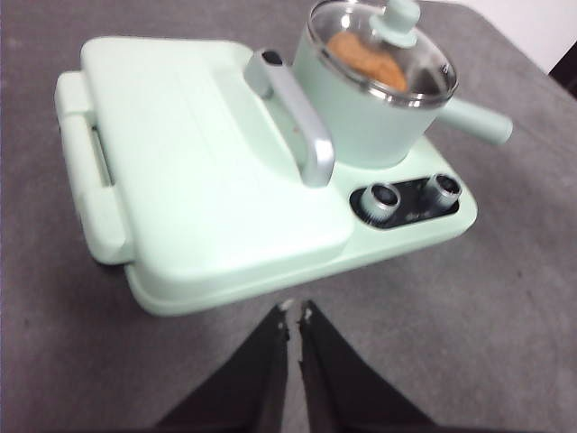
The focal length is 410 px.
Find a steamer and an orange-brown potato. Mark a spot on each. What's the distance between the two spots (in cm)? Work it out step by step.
Steamer: pixel (361, 122), depth ≈ 36.7 cm
Orange-brown potato: pixel (363, 58), depth ≈ 37.1 cm
Difference in the image plane ≈ 5.9 cm
Depth difference = 37.1 − 36.7 = 0.4 cm
Distance = √(difference in the image plane² + depth difference²) = √(5.9² + 0.4²) = 5.9 cm
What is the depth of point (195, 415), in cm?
7.0
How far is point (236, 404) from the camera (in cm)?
7.2
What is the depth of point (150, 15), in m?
0.550
